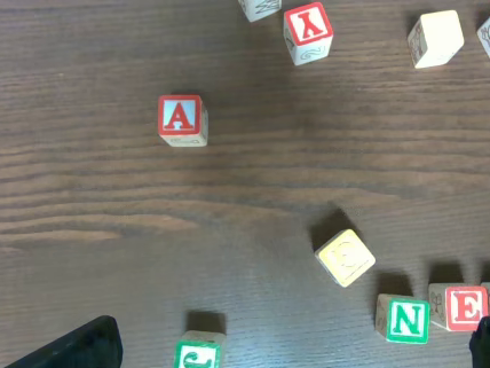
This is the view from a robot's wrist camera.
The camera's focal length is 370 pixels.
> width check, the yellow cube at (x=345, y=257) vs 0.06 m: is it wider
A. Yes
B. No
B
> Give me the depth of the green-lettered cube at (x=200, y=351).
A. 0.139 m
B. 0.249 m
B
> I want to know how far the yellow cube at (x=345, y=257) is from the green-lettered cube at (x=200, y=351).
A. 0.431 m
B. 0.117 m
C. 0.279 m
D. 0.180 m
B
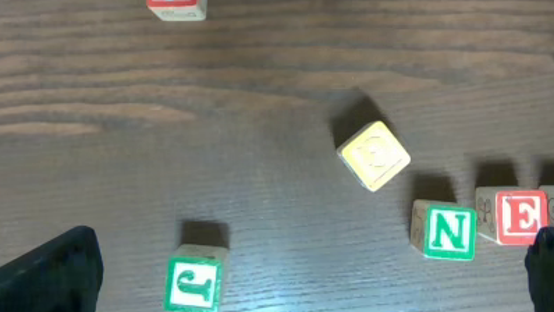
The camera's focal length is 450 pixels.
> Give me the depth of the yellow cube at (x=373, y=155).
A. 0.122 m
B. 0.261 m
B
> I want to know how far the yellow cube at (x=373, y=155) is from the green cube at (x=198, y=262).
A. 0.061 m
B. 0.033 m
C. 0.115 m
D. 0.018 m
C
